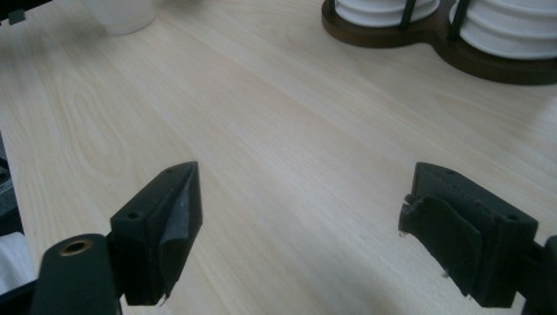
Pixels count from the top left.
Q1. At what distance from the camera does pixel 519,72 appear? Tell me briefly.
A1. Seen from the camera, pixel 519,72 lies at a depth of 177 millimetres.

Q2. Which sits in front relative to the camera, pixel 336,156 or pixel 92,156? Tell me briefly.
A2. Between pixel 336,156 and pixel 92,156, the lens is nearest to pixel 336,156.

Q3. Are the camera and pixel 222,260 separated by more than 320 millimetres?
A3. no

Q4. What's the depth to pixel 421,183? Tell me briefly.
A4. In this image, the depth of pixel 421,183 is roughly 91 millimetres.

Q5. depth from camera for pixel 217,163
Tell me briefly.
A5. The camera sees pixel 217,163 at a depth of 184 millimetres.

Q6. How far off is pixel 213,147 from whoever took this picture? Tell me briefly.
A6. Seen from the camera, pixel 213,147 lies at a depth of 193 millimetres.

